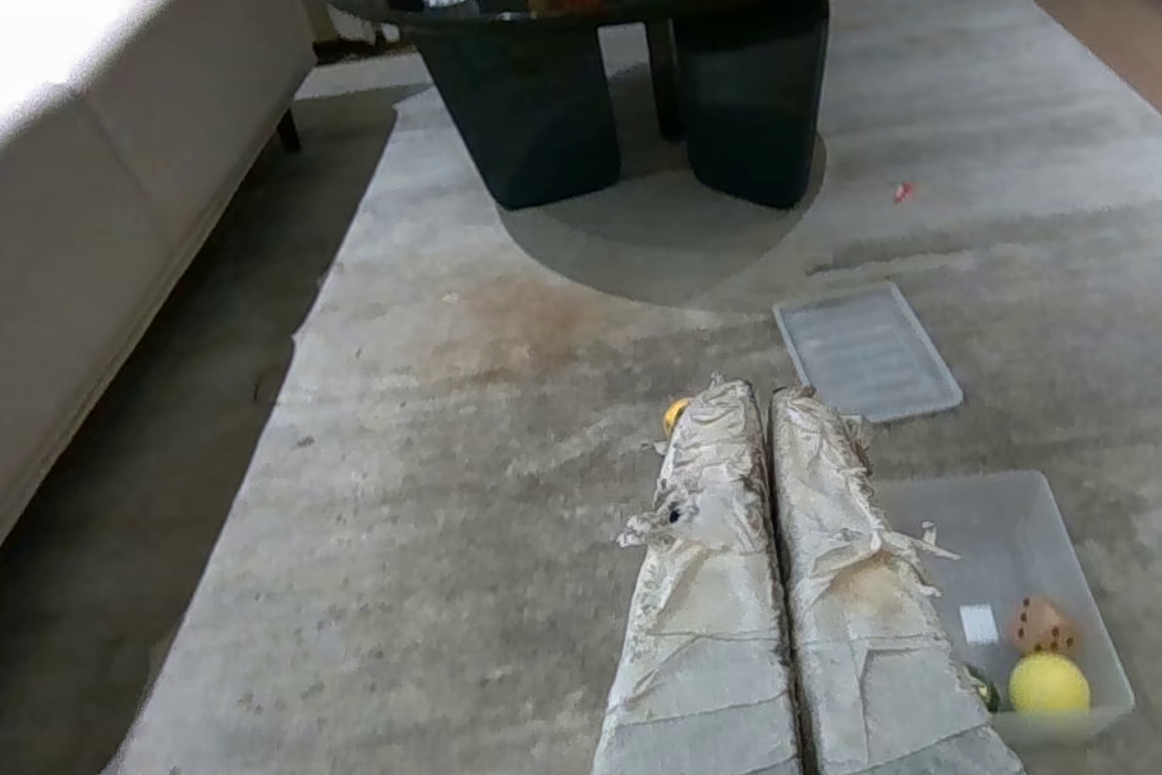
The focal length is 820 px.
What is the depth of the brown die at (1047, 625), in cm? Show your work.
Real size ≈ 5.5 cm
Endpoints: (1015, 623), (1078, 627)
Size in the image = √((1078 - 1015)² + (627 - 623)²) = 63 px
Depth = focal length × real size / size in the image = 820 × 5.5 / 63 = 71.6 cm
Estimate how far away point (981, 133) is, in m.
1.538
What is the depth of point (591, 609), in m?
0.890
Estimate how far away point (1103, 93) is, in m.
1.604
